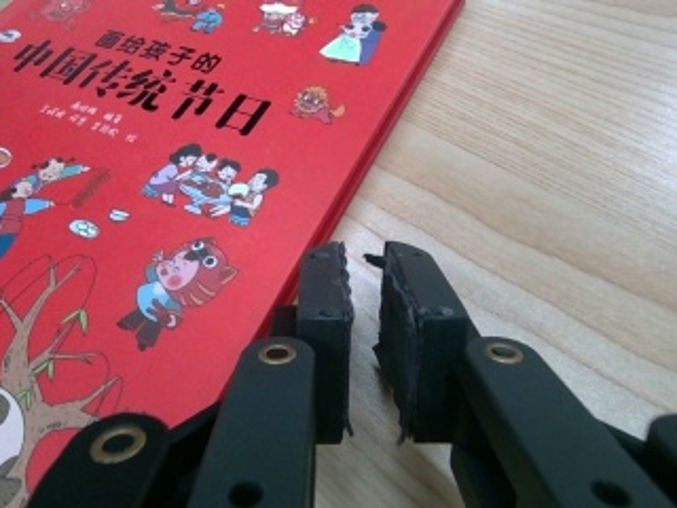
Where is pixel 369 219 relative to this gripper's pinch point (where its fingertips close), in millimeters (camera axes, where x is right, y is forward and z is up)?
(3, 14, 18)

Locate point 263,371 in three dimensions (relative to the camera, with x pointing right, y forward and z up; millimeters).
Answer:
(-11, 65, -17)

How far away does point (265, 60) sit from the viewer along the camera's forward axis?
149 millimetres

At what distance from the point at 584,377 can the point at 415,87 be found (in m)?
0.099

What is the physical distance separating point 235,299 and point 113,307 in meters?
0.031

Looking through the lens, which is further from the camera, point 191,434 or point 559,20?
point 559,20

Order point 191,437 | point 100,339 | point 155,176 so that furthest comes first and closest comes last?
point 155,176 → point 100,339 → point 191,437

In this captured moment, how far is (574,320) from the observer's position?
0.349ft

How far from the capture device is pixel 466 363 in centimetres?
6.9

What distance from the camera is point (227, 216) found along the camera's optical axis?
11.9 cm

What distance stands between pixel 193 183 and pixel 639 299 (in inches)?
4.51

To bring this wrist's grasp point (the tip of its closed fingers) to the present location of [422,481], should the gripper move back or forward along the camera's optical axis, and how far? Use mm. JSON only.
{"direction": "back", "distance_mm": 22}

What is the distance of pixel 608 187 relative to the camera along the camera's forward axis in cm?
12.3

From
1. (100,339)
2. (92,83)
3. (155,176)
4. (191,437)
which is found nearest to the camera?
(191,437)

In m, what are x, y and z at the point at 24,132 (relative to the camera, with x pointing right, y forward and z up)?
(-0.101, 0.144, 0.039)

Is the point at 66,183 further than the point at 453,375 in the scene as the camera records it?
Yes

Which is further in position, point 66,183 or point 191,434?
point 66,183

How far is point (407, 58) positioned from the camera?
0.143m

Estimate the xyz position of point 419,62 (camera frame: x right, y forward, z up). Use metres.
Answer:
(0.026, 0.145, 0.060)

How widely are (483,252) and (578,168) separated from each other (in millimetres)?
38

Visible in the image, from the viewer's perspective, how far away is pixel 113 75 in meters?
0.154

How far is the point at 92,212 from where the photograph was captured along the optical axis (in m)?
0.123

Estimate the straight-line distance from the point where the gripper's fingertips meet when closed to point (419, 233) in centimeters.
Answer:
2.4

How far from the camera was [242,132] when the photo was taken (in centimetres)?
13.4

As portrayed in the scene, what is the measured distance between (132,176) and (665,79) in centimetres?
15.9

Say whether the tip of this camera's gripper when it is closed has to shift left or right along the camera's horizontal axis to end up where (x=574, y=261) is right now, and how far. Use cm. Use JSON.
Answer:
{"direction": "right", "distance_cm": 5.2}
